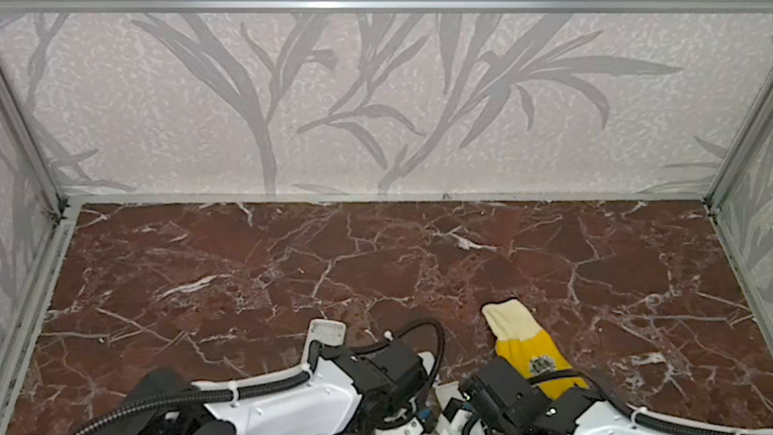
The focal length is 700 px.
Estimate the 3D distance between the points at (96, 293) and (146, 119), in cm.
30.0
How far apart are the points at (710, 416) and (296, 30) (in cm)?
81.8
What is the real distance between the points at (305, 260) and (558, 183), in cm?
49.2
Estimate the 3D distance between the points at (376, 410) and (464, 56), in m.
0.628
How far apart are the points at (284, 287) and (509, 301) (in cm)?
35.9
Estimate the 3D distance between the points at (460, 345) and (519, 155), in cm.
38.1
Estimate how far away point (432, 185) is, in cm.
127.9
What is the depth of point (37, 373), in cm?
102.5
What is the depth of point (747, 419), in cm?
98.4
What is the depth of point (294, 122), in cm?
117.5
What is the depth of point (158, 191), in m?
1.285
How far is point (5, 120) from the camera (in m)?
1.107
